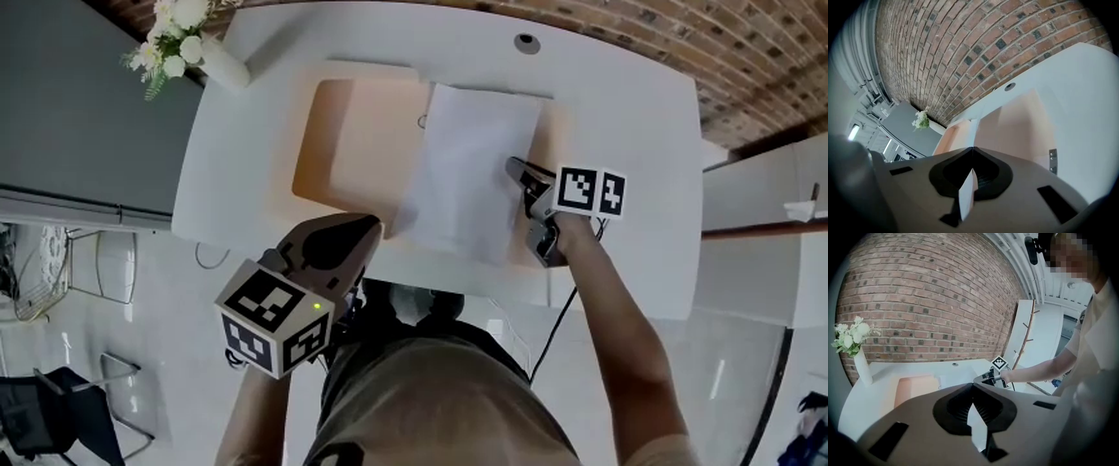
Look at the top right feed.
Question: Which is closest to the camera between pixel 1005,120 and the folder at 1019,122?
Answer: the folder at 1019,122

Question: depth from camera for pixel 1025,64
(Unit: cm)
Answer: 25.7 centimeters

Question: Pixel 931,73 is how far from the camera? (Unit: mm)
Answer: 448 millimeters

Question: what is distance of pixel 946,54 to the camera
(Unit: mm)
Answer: 325 millimeters

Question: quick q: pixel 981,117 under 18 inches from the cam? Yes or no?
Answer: yes

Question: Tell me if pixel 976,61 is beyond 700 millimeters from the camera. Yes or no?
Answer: no

